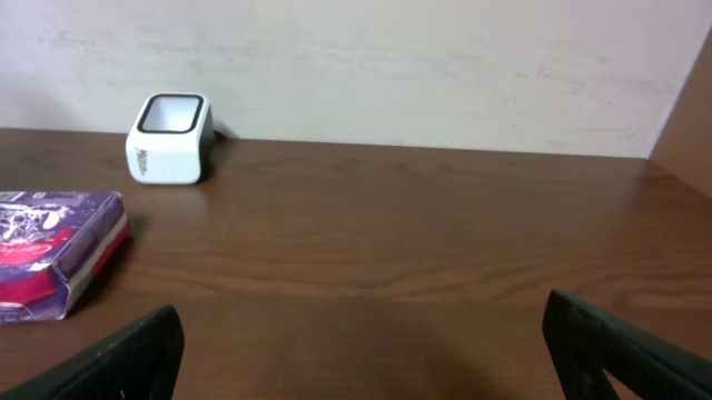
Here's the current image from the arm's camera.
The box at (62, 227) lies roughly 306 millimeters from the fingertips.
